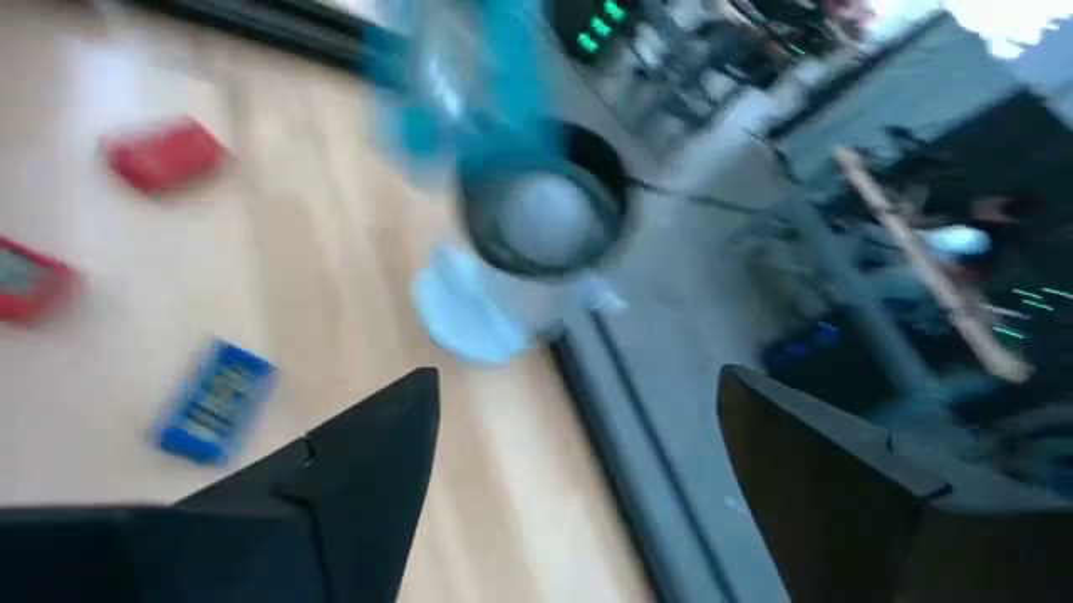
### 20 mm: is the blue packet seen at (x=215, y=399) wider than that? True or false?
True

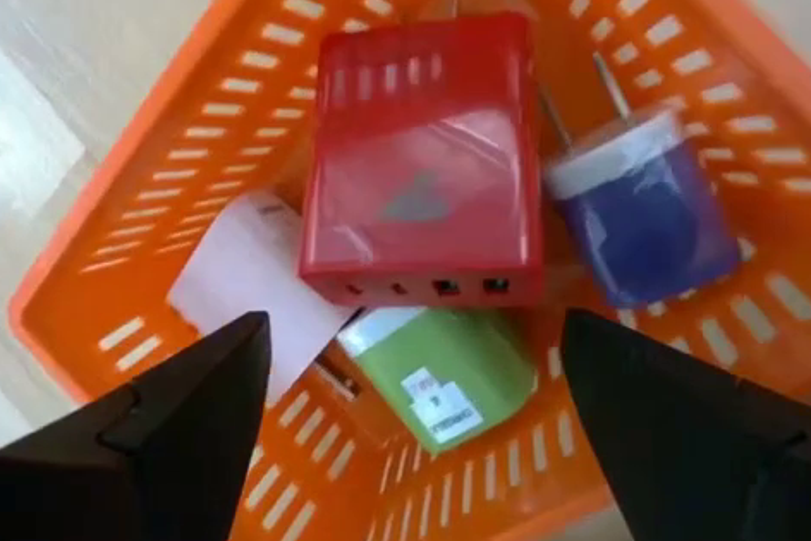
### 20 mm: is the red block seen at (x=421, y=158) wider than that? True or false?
True

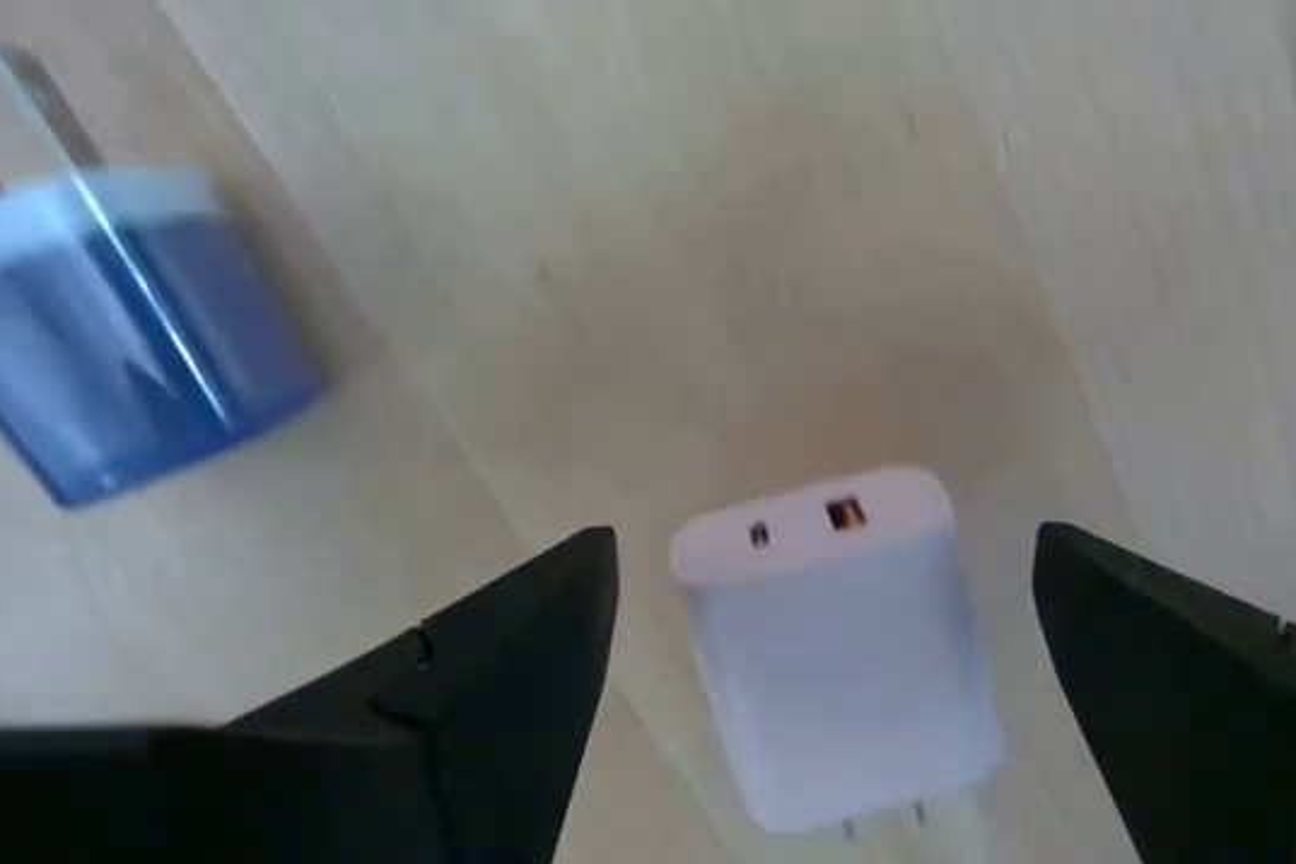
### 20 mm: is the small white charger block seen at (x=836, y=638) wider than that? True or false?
True

